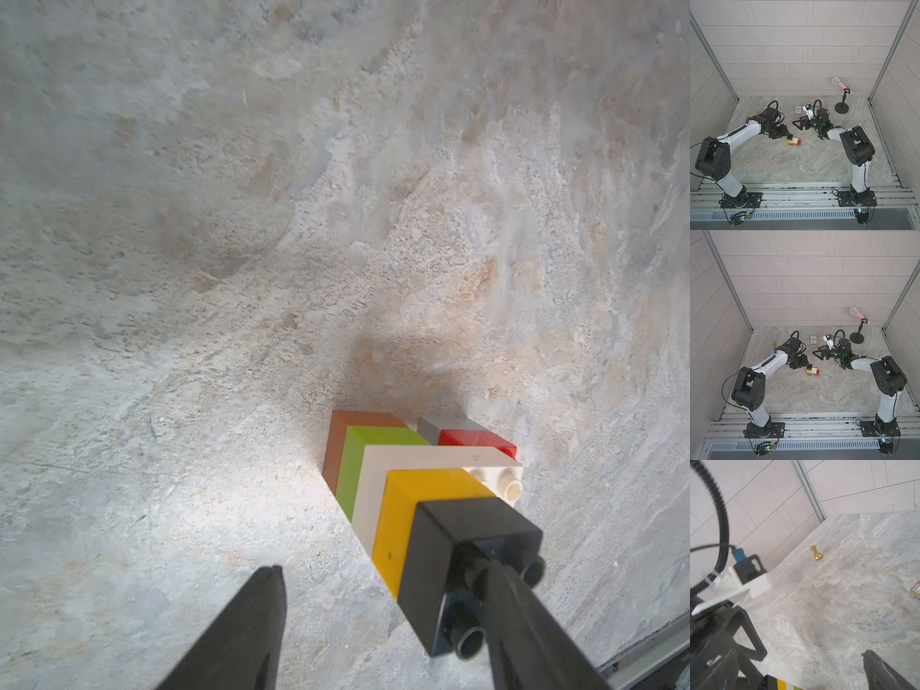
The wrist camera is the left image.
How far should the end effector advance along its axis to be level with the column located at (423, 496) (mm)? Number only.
21
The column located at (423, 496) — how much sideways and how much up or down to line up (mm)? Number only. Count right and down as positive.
[11, -5]
